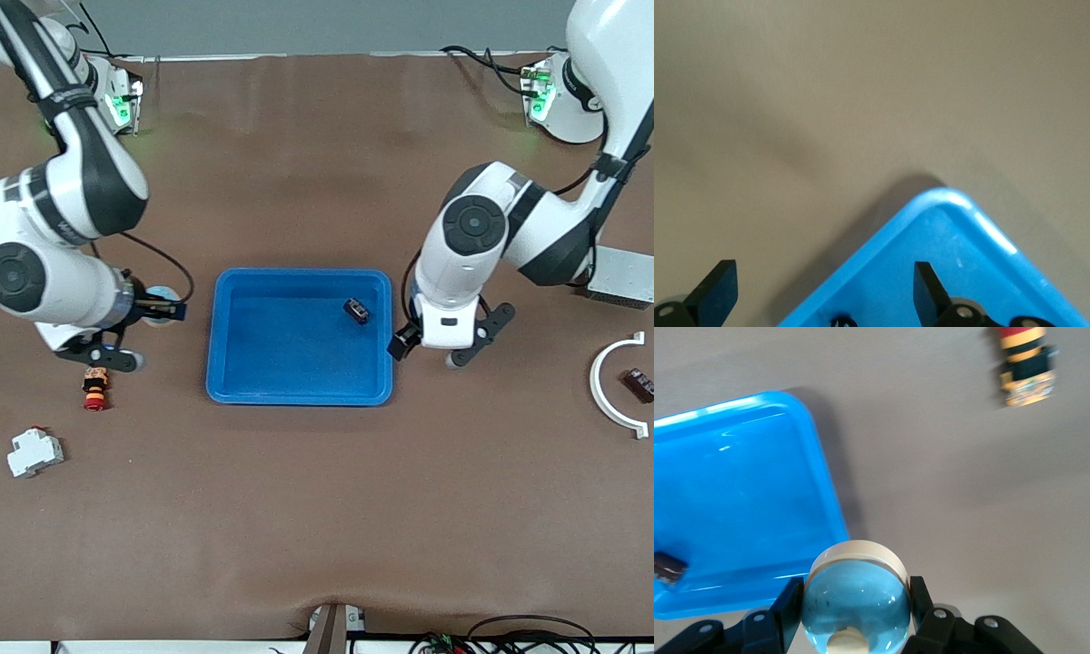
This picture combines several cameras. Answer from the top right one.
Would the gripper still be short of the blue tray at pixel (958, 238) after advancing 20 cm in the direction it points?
No
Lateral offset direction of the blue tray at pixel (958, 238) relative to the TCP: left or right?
Right
